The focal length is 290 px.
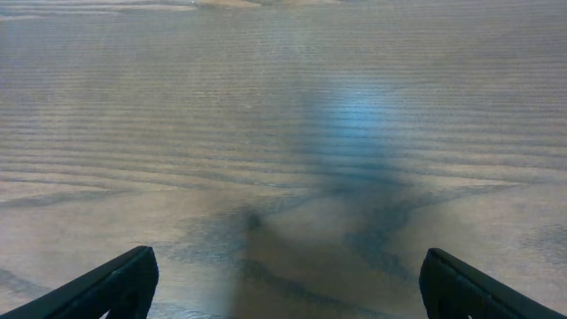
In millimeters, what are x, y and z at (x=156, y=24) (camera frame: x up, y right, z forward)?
(128, -121, 269)

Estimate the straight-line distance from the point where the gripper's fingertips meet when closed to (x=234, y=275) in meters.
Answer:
0.089

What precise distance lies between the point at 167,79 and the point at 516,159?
26.4cm

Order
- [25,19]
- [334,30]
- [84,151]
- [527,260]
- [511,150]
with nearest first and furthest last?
1. [527,260]
2. [511,150]
3. [84,151]
4. [334,30]
5. [25,19]

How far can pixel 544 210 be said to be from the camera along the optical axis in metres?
0.173

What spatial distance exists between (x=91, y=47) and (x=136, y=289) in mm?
264

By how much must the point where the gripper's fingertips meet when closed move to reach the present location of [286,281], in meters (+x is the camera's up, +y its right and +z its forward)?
(-0.037, 0.002, 0.073)

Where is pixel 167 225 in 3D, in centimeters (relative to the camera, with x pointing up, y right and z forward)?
(-4.3, -7.6, 18.7)

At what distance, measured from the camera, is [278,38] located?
250 mm

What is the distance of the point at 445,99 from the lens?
0.692 feet

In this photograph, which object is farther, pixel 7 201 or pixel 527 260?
pixel 7 201

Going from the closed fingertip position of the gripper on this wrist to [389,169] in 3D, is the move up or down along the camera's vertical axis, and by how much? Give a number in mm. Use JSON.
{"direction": "up", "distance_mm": 27}

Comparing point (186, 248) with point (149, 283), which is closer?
point (149, 283)

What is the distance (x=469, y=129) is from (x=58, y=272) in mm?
288

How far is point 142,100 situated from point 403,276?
0.227 metres

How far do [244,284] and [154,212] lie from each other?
0.255 ft

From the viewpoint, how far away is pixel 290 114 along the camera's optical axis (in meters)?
0.216

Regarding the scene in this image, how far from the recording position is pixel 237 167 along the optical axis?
201 mm

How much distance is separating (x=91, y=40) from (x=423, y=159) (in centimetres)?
30.5

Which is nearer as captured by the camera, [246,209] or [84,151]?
[246,209]

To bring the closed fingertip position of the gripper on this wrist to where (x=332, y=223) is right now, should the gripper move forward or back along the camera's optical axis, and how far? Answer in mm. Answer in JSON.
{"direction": "forward", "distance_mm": 84}

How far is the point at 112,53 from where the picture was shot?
0.257 metres

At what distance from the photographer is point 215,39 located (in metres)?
0.255

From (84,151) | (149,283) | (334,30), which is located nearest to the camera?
(149,283)

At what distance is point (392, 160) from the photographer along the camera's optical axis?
0.194 metres

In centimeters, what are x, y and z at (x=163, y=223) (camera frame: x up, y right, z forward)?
(-4.2, -8.0, 18.8)

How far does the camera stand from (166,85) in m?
0.237
